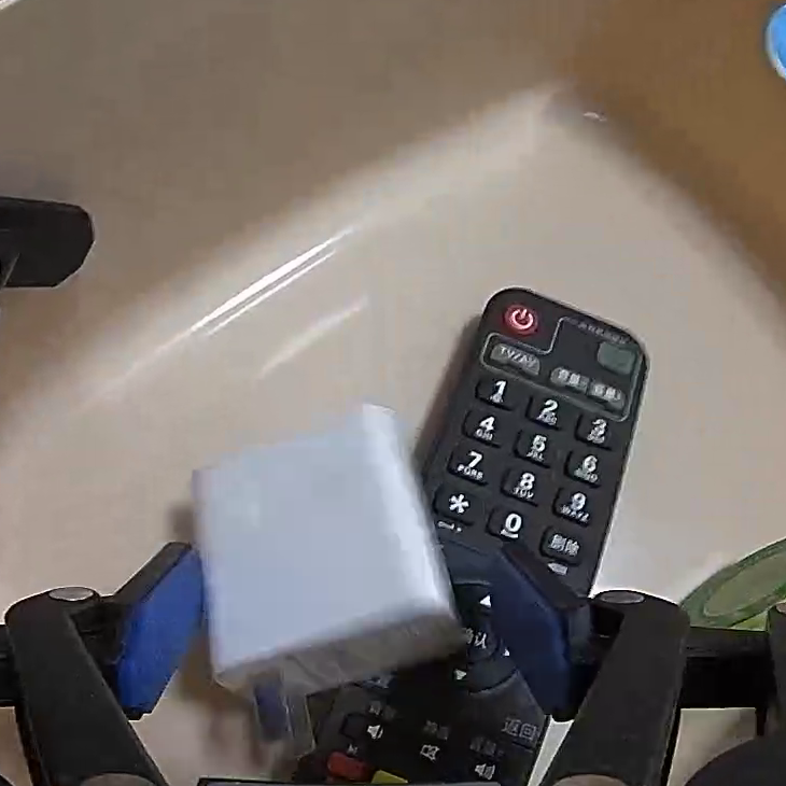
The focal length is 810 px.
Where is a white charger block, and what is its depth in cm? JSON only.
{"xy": [321, 536], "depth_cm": 13.4}
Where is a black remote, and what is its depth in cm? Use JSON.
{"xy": [536, 439], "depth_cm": 19.8}
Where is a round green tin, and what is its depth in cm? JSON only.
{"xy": [773, 579], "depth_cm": 17.3}
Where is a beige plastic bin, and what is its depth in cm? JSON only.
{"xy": [364, 52], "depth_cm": 19.0}
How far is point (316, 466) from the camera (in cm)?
14.2
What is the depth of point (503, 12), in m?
0.215
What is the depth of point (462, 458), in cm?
19.4
